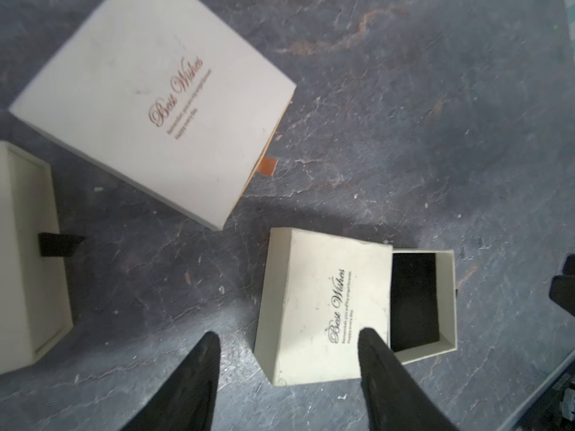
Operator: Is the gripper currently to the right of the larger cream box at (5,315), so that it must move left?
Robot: yep
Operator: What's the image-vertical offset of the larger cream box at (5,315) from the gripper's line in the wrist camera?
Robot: up: 18 mm
